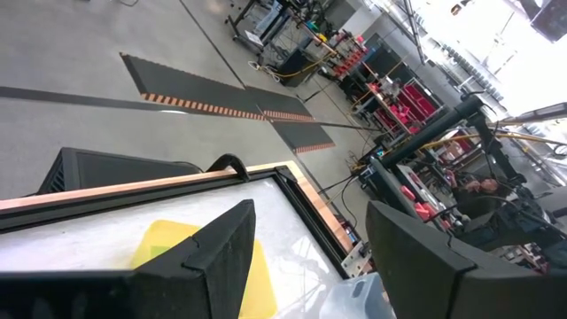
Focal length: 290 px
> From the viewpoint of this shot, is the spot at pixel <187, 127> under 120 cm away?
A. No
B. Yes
A
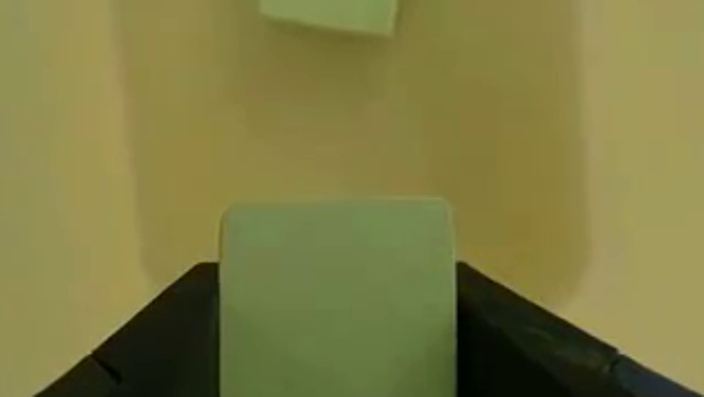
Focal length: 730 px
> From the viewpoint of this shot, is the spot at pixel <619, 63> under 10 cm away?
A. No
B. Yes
A
